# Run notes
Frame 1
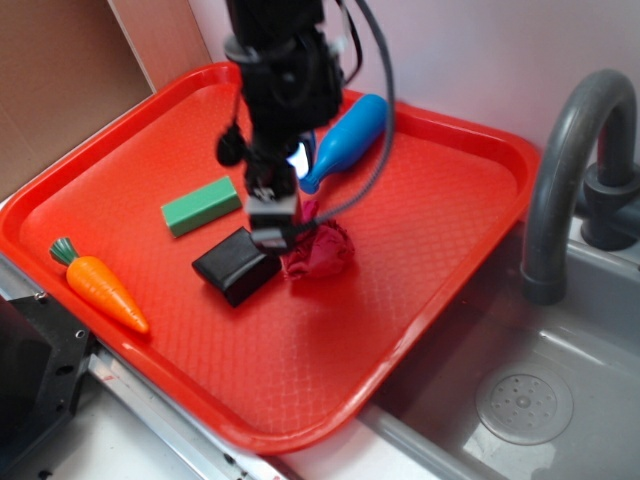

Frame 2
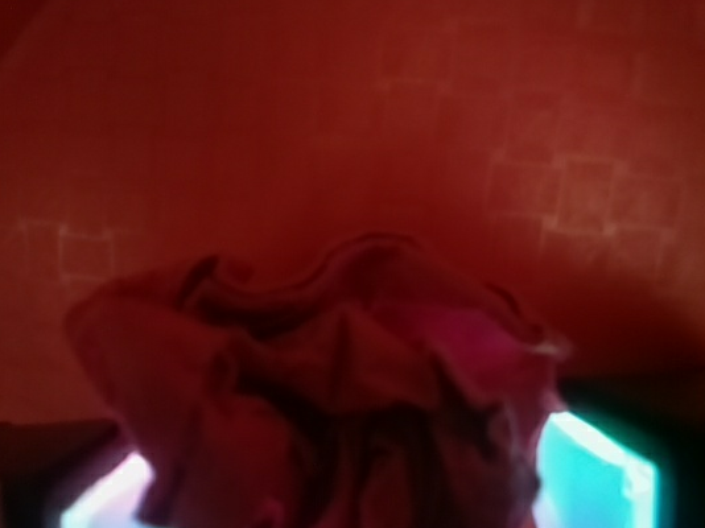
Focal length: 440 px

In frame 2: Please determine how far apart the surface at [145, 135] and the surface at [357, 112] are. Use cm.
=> 3.2
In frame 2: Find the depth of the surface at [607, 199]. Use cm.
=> 6.0
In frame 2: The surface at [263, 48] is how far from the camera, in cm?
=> 6.1
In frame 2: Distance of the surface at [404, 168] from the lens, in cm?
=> 6.2
